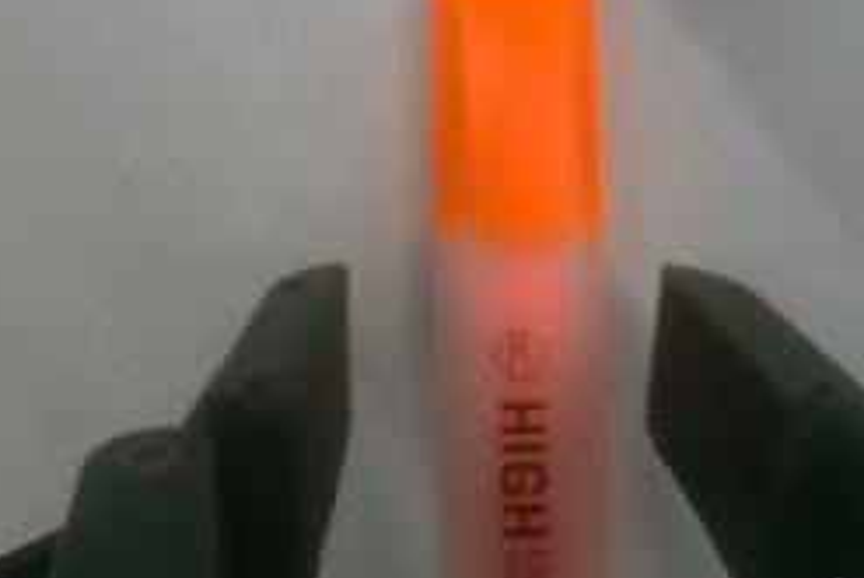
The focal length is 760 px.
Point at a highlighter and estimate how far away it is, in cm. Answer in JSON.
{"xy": [508, 285], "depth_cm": 10.5}
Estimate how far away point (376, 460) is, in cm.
12.0
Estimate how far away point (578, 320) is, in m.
0.105
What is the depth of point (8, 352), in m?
0.120
